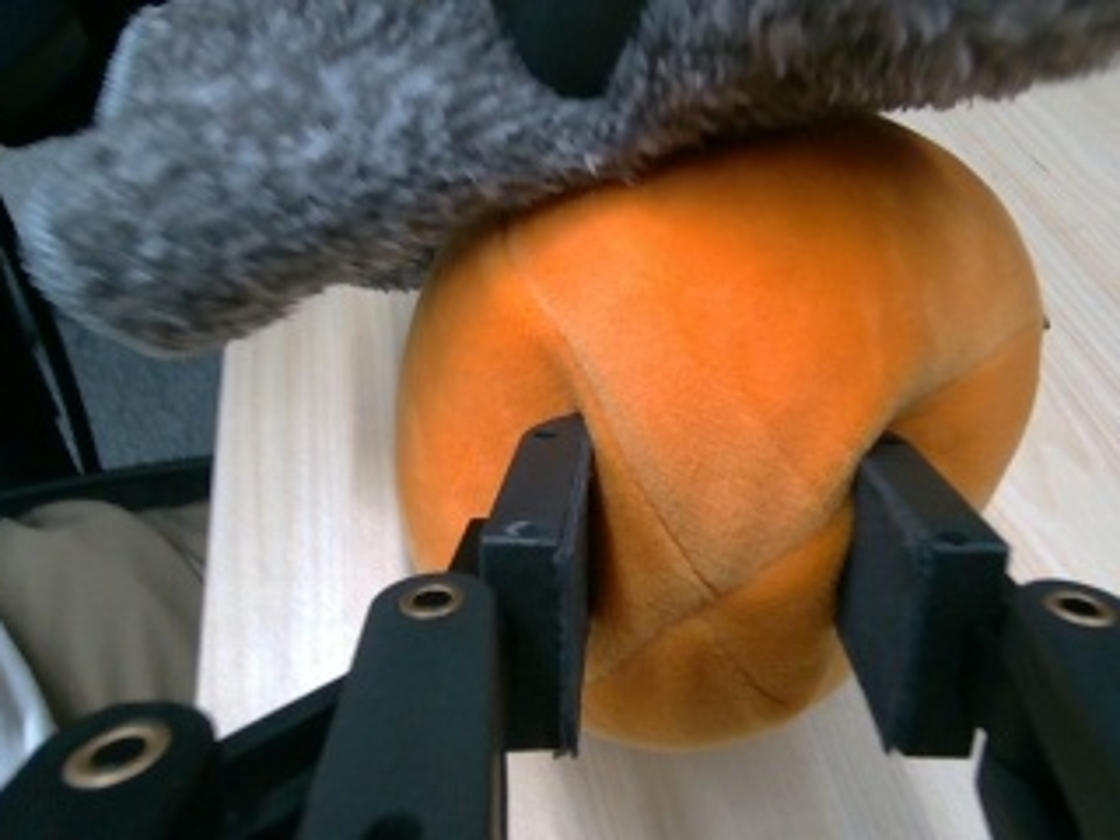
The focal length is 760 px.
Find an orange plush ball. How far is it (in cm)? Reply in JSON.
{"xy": [771, 306], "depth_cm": 8.2}
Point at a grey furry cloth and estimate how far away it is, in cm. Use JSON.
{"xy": [320, 131], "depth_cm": 10.5}
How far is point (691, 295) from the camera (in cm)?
8.3
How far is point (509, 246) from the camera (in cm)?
11.0
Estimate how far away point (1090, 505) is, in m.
0.227
